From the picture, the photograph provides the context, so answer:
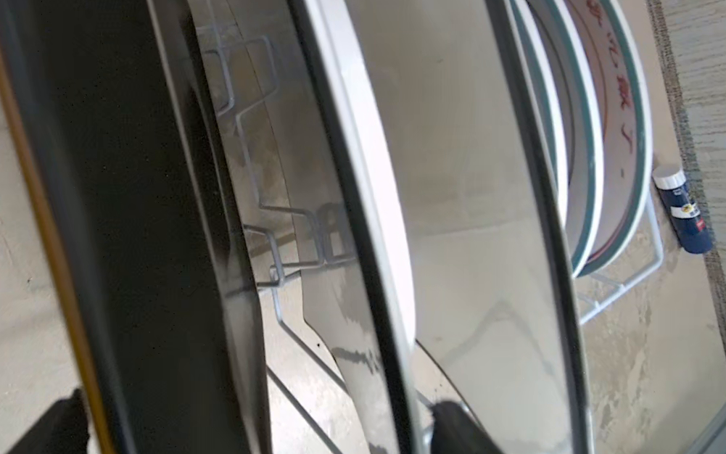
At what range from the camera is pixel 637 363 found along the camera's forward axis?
1.912 ft

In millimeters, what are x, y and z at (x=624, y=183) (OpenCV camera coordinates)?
(100, -19, 221)

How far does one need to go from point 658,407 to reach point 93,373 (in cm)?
64.9

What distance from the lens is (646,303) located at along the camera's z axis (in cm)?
59.6

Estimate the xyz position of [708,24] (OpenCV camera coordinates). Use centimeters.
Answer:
(38.4, -22.3, 63.1)

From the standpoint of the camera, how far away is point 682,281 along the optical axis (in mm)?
642

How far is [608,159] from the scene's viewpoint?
0.712 feet

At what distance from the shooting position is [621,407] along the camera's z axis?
566 mm

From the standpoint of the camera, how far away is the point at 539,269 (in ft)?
0.405

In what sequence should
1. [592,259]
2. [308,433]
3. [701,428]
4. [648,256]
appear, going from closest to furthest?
1. [592,259]
2. [308,433]
3. [648,256]
4. [701,428]

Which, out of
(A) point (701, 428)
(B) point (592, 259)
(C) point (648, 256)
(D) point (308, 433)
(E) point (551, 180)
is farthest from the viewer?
(A) point (701, 428)

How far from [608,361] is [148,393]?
551mm

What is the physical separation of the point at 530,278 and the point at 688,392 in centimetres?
61.5

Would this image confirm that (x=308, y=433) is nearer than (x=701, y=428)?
Yes

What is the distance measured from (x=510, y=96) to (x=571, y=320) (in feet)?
0.154

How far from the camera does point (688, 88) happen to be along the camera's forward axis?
2.195 ft

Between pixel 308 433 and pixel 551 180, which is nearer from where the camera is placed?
pixel 551 180

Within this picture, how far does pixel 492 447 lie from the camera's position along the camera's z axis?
0.094m

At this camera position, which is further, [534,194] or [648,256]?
[648,256]

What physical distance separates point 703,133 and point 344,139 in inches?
28.69

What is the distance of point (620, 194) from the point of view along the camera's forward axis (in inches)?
8.81

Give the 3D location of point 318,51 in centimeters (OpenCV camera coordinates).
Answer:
(-0.7, -2.6, 7.3)

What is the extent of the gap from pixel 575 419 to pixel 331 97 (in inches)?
3.62
